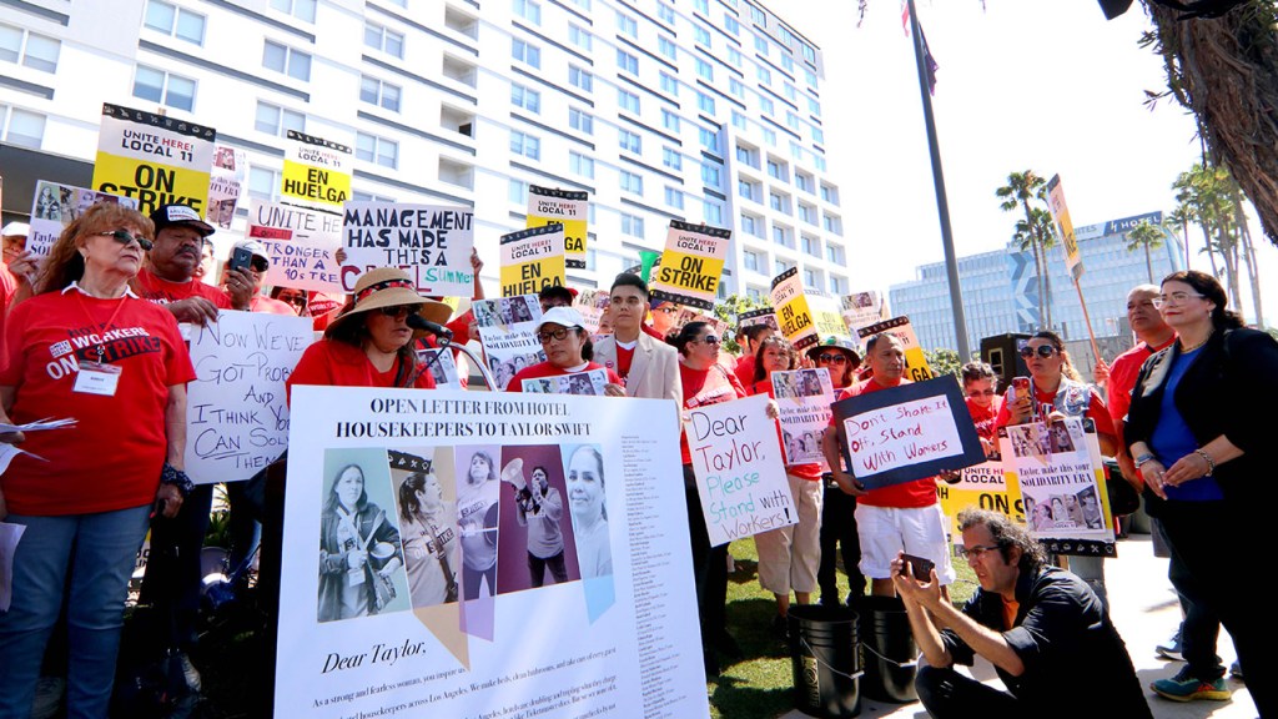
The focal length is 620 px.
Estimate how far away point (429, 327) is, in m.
2.357
